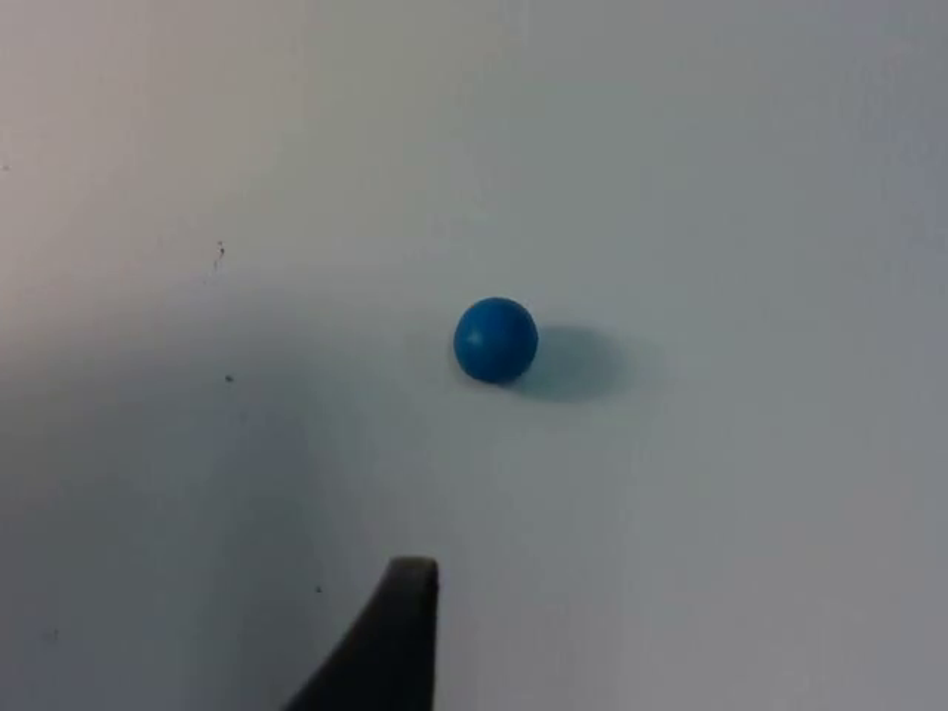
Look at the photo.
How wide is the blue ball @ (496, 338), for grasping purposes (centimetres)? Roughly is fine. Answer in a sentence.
I'd put it at 4 centimetres.
